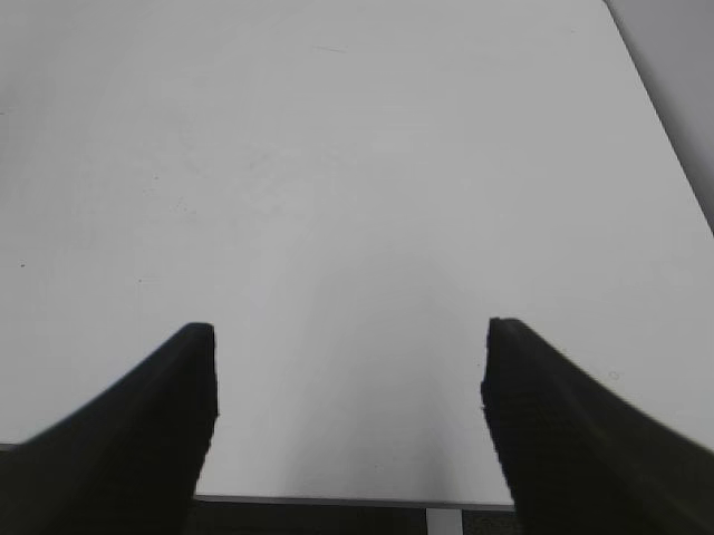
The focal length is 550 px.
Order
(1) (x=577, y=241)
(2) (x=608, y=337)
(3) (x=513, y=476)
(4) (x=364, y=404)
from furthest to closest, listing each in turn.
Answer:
(1) (x=577, y=241), (2) (x=608, y=337), (4) (x=364, y=404), (3) (x=513, y=476)

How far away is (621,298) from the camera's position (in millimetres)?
405

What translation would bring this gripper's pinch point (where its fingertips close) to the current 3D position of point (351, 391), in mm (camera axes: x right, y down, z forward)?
(-4, 68, 231)

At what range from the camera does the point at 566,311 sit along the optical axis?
0.396m

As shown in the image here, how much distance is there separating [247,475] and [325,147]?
278 mm

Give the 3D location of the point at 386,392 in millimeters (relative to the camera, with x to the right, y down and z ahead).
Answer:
(17, 94, 353)

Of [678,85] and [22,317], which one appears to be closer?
[22,317]

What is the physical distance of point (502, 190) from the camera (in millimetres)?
464

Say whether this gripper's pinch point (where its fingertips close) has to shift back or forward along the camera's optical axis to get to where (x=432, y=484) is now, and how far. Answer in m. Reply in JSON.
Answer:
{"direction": "forward", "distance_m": 0.201}

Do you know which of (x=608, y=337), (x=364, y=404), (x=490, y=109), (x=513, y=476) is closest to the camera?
(x=513, y=476)

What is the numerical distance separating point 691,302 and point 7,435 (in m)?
0.464

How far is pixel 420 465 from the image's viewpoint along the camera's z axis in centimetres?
32.8

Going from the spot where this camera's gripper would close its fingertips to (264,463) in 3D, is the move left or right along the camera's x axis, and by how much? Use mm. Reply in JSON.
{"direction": "left", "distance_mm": 55}

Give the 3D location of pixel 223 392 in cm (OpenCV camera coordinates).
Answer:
(-8.6, 9.3, 34.8)

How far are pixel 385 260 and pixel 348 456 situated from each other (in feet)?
0.481

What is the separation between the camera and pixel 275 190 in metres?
0.452

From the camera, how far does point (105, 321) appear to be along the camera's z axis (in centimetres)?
37.3

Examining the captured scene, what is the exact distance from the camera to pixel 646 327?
1.284ft

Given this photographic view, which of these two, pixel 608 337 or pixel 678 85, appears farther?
pixel 678 85

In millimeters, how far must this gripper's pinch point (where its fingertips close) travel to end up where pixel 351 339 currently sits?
256

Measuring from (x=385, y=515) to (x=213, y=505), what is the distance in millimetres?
101

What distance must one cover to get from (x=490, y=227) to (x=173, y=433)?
374 mm

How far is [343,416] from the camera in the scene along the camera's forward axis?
1.124 feet

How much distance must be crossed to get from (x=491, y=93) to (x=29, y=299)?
0.434 metres

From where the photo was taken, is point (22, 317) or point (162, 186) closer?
point (22, 317)

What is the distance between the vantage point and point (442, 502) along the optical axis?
1.041 feet

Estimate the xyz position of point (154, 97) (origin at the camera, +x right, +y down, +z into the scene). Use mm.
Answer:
(-191, -139, 513)
